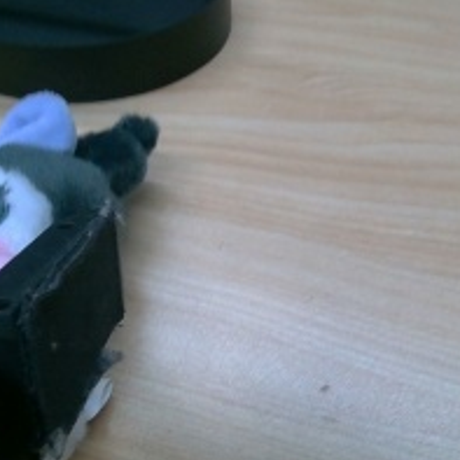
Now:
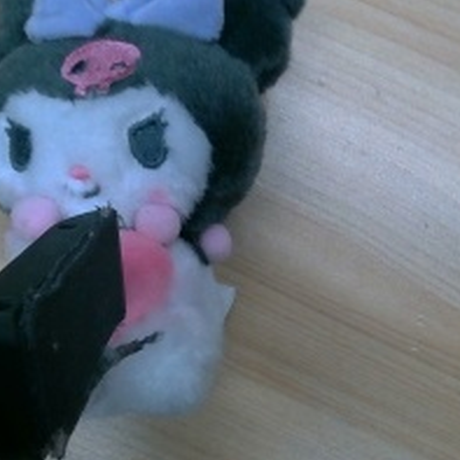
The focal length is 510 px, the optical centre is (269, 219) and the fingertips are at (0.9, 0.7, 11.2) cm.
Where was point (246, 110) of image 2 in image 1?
[89, 185]
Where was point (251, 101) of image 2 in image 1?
[95, 181]
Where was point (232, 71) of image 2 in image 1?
[80, 164]
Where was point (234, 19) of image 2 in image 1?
[89, 144]
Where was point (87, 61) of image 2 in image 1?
out of view
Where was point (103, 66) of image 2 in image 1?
out of view
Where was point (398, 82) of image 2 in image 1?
[260, 194]
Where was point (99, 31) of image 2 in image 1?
out of view
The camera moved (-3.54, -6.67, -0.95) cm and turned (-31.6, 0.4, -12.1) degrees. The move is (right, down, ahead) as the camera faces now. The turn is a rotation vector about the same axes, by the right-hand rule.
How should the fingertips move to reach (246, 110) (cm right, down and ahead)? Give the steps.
In image 1: (89, 185)
Lens distortion: small
Without the rotation = (89, 185) rotated by (31.6, -0.4, 12.1) degrees = (88, -195)
Disparity in y = -195 - 110 = -305 px
Pixels from centre = -195 - 219 = -414 px
Depth = (focal length * move down - pixels from centre * move ahead) / disparity = (510 * (-6.67) - (-414) * (-0.95)) / (-305) = (-3401.7 - 393.3) / (-305) = -3795 / (-305) = 12.4 cm
Right of the camera = (x - centre x) * depth / focal length = (246 - 269) * 12.4 / 510 = -0.6 cm
Down from the camera = (y - centre y) * depth / focal length = (110 - 219) * 12.4 / 510 = -2.7 cm
Offset = (right, down, depth) - fingertips = (-0.6, -2.7, 12.4) - (0.9, 0.7, 11.2) = (-1.5, -3.4, 1.2) cm
Between the fingers? no
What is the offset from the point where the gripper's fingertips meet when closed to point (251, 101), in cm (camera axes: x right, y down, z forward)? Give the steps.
In image 1: (95, 181)
Lens distortion: small
Without the rotation = (95, 181) rotated by (31.6, -0.4, 12.1) degrees = (96, -199)
Disparity in y = -199 - 101 = -300 px
Pixels from centre = -199 - 219 = -418 px
Depth = (focal length * move down - pixels from centre * move ahead) / disparity = (510 * (-6.67) - (-418) * (-0.95)) / (-300) = (-3401.7 - 397.1) / (-300) = -3798.8 / (-300) = 12.7 cm
Right of the camera = (x - centre x) * depth / focal length = (251 - 269) * 12.7 / 510 = -0.4 cm
Down from the camera = (y - centre y) * depth / focal length = (101 - 219) * 12.7 / 510 = -2.9 cm
Offset = (right, down, depth) - fingertips = (-0.4, -2.9, 12.7) - (0.9, 0.7, 11.2) = (-1.3, -3.6, 1.5) cm
Between the fingers? no
